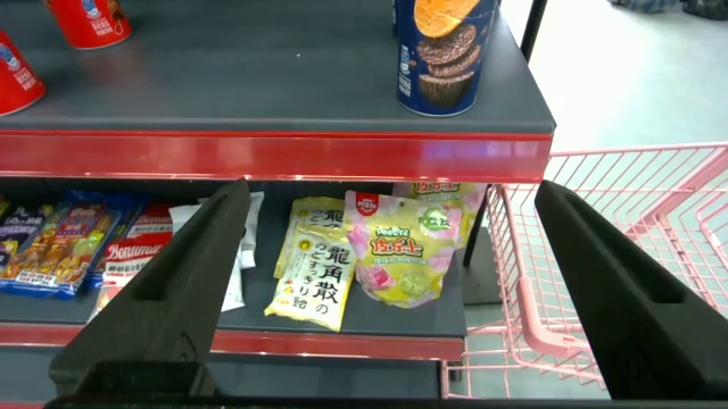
How wide must the gripper open to fit around the yellow bag near (314, 283) (metres)? Just the number.
0.122
Estimate the camera's range to the yellow bag near (314, 283). Answer in metres. Just the number.
0.639
Please estimate the real-world length of the yellow bag near (314, 283), taking its longest visible dimension. Answer in metres. Just the number.
0.173
